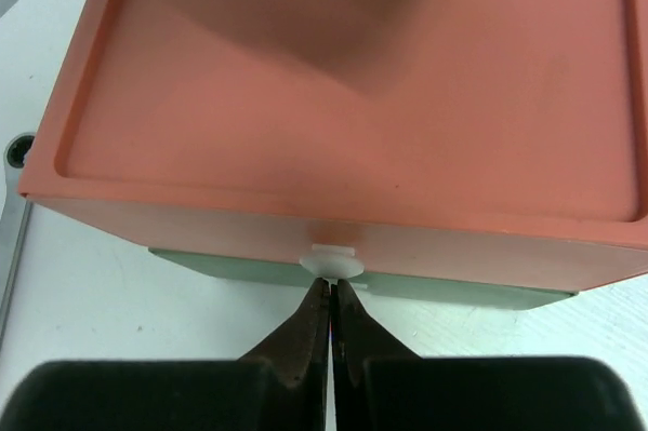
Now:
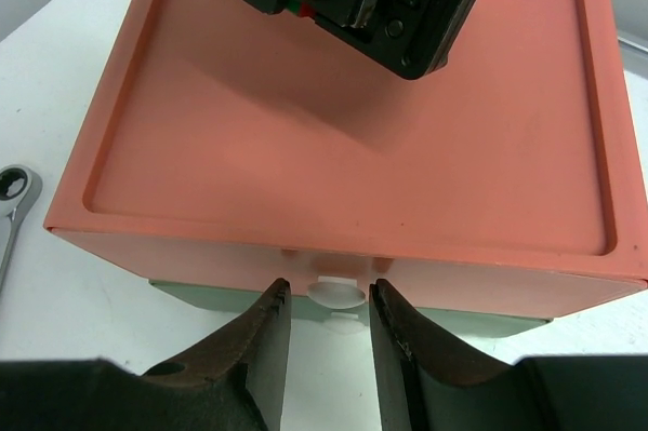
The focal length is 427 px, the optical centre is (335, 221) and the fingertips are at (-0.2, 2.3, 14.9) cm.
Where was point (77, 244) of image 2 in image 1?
[60, 211]
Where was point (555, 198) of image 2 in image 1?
[578, 154]
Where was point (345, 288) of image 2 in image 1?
[341, 257]
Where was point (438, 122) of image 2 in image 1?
[439, 65]
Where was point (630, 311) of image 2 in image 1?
out of view
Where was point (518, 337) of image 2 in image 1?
[542, 310]
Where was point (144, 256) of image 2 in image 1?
[135, 224]
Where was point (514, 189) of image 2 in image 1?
[528, 144]
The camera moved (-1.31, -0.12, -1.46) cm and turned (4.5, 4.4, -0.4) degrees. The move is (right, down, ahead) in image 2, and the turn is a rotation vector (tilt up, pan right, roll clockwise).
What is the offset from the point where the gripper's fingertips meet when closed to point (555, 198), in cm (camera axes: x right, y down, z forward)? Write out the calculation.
Same point in image 1: (578, 154)
Lens distortion: small
Without the rotation = (578, 154) rotated by (-4.5, -4.4, 0.4) degrees = (535, 191)
Shift in x = 535 - 555 = -20 px
Pixels from centre = 535 - 335 = 200 px
Depth = (focal length * move right - pixels from centre * move ahead) / shift = (427 * (-1.31) - 200 * (-1.46)) / (-20) = (-559.37 - (-292)) / (-20) = -267.37 / (-20) = 13.4 cm
Right of the camera = (x - centre x) * depth / focal length = (555 - 335) * 13.4 / 427 = 6.9 cm
Down from the camera = (y - centre y) * depth / focal length = (198 - 221) * 13.4 / 427 = -0.7 cm
From the fingertips = (right, down, depth) - fingertips = (6.9, -0.7, 13.4) - (-0.2, 2.3, 14.9) = (7.1, -3.0, -1.5) cm
Between the fingers? no
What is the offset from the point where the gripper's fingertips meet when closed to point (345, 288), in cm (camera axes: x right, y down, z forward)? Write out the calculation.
Same point in image 1: (341, 257)
Lens distortion: small
Without the rotation = (341, 257) rotated by (-4.5, -4.4, 0.4) degrees = (308, 291)
Shift in x = 308 - 345 = -37 px
Pixels from centre = 308 - 335 = -27 px
Depth = (focal length * move right - pixels from centre * move ahead) / shift = (427 * (-1.31) - (-27) * (-1.46)) / (-37) = (-559.37 - 39.42) / (-37) = -598.79 / (-37) = 16.2 cm
Right of the camera = (x - centre x) * depth / focal length = (345 - 335) * 16.2 / 427 = 0.4 cm
Down from the camera = (y - centre y) * depth / focal length = (288 - 221) * 16.2 / 427 = 2.5 cm
From the fingertips = (right, down, depth) - fingertips = (0.4, 2.5, 16.2) - (-0.2, 2.3, 14.9) = (0.6, 0.2, 1.3) cm
Between the fingers? maybe
